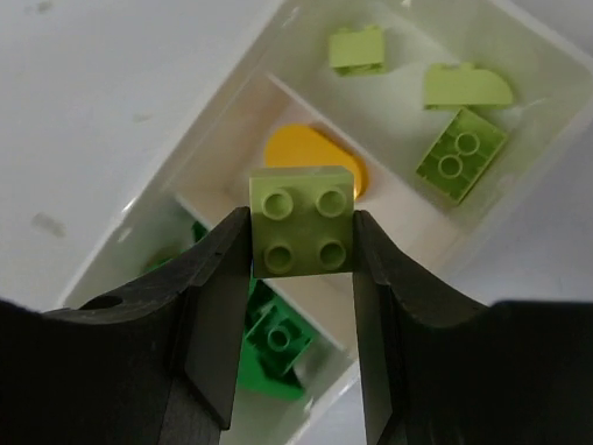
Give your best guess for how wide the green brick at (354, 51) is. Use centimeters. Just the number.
3.1
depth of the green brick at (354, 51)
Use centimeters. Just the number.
26.1
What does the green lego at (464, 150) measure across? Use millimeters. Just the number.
31
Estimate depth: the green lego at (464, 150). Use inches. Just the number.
10.2
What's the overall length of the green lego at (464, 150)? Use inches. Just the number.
1.8
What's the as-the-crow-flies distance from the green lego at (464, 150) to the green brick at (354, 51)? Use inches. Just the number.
3.3
